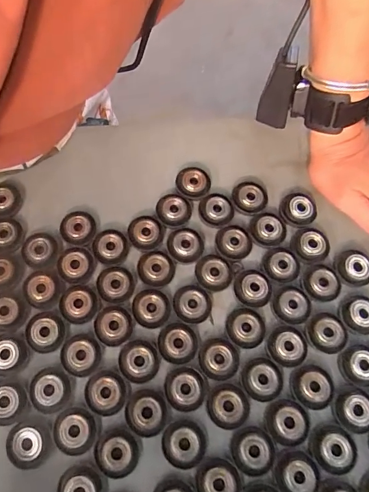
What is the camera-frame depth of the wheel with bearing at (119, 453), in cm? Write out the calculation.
Edge pixels: (116, 428), (116, 478)
Real size parallel to the image plane ≈ 3.6 cm
Size in pixels = 478 − 428 = 50 px
Focal length ≈ 400 px
Depth = focal length × real size ÷ size in pixels = 400 × 3.6 ÷ 50 = 28.8 cm
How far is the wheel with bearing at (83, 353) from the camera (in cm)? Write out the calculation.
Edge pixels: (81, 334), (81, 377)
Real size parallel to the image plane ≈ 3.3 cm
Size in pixels = 377 − 334 = 43 px
Depth = focal length × real size ÷ size in pixels = 400 × 3.3 ÷ 43 = 30.7 cm
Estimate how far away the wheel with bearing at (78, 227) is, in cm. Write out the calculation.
Edge pixels: (59, 227), (96, 227)
Real size parallel to the image plane ≈ 3.3 cm
Size in pixels = 96 − 59 = 37 px
Depth = focal length × real size ÷ size in pixels = 400 × 3.3 ÷ 37 = 35.7 cm
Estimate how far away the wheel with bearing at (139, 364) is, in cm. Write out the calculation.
Edge pixels: (137, 340), (137, 383)
Real size parallel to the image plane ≈ 3.3 cm
Size in pixels = 383 − 340 = 43 px
Depth = focal length × real size ÷ size in pixels = 400 × 3.3 ÷ 43 = 30.7 cm
